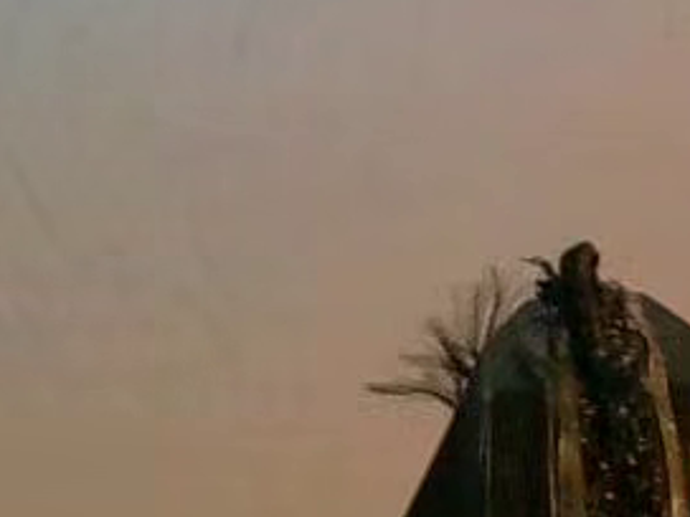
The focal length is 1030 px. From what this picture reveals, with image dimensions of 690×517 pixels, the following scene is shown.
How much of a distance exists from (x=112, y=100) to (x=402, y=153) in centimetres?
7.3

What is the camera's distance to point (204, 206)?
268 millimetres

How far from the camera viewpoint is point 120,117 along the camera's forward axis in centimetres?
25.6

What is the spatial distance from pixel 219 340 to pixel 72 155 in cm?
6.2

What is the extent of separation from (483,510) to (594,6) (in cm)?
21.0

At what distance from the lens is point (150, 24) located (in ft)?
0.81

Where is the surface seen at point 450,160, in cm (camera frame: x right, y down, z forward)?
(2.8, -2.6, 27.2)

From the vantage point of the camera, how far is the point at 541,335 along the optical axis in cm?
9.5

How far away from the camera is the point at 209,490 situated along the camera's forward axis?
0.30 meters

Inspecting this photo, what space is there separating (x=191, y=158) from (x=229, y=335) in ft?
0.17

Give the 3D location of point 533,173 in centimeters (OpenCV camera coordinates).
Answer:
(5.2, -2.3, 27.8)

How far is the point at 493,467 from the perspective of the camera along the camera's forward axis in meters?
0.08

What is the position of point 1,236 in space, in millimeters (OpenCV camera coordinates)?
(-83, -6, 264)

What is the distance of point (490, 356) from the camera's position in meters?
0.10

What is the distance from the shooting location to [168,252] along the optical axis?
27.1 centimetres

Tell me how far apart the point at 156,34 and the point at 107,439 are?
11.2 cm

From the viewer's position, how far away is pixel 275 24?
252mm

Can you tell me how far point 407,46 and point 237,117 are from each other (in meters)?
0.05
